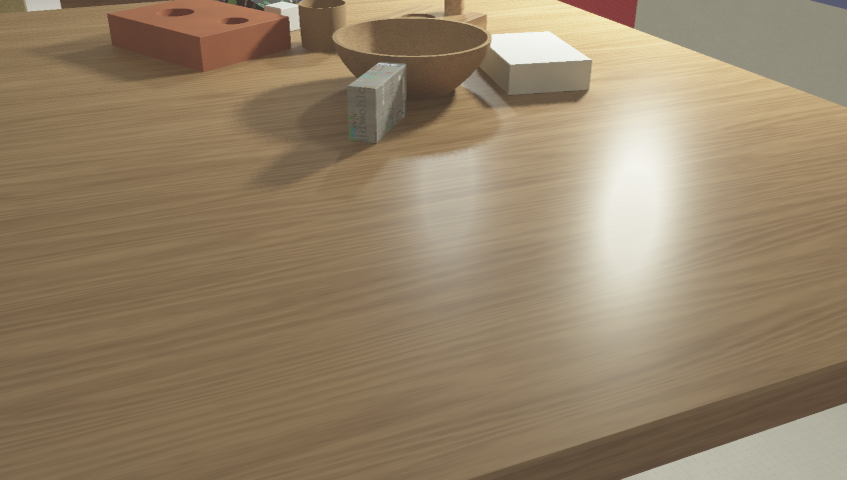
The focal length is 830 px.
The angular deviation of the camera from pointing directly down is 62 degrees.
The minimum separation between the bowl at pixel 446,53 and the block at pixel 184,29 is 12 cm.
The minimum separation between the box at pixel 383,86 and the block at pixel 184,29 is 22 cm.
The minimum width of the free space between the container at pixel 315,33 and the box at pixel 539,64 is 16 cm.
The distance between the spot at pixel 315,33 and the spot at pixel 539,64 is 28 cm.
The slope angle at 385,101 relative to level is 90 degrees.
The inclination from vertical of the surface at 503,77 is 0 degrees.
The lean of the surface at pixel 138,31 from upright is 0 degrees.
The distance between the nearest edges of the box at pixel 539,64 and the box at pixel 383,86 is 11 cm.
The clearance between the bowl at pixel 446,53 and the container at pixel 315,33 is 8 cm.
